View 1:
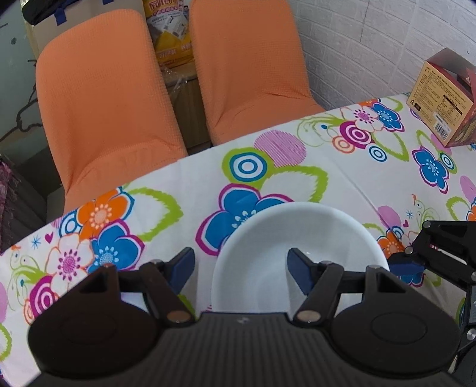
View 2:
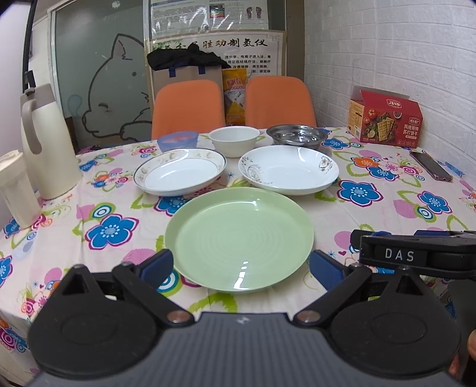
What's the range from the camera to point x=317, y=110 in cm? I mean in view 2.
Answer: around 128.7 cm
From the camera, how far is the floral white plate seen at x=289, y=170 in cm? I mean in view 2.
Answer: around 42.8 cm
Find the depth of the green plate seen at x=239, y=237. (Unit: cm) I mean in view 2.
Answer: around 27.6 cm
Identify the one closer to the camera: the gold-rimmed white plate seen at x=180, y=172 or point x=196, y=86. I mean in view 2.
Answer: the gold-rimmed white plate seen at x=180, y=172
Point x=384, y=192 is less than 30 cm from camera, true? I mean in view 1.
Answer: yes
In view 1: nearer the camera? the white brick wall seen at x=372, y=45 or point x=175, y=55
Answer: the white brick wall seen at x=372, y=45
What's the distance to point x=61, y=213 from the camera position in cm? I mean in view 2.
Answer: around 32.2 cm
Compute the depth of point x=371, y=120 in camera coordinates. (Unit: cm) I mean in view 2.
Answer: around 53.3 cm
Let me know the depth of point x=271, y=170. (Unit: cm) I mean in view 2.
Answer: around 42.3 cm
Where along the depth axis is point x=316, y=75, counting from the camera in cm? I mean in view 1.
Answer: around 78.5 cm
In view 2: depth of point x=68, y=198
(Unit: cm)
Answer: around 36.3 cm
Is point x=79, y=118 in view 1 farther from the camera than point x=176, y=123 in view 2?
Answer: no
